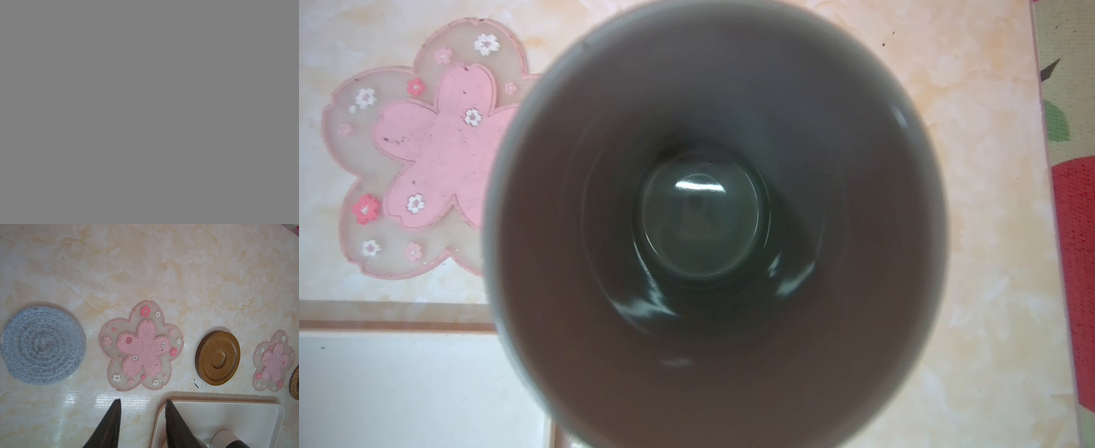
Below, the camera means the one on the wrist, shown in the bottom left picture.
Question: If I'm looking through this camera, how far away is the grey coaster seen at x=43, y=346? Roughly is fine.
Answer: ~17 centimetres

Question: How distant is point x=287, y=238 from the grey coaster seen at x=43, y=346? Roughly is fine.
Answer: ~53 centimetres

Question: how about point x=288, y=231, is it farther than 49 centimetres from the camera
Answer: no

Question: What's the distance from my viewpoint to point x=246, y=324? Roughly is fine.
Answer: ~30 centimetres

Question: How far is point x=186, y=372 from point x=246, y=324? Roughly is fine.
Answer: ~18 centimetres

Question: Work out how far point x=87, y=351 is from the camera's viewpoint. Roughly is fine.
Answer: ~20 centimetres

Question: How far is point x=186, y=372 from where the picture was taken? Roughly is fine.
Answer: ~26 centimetres

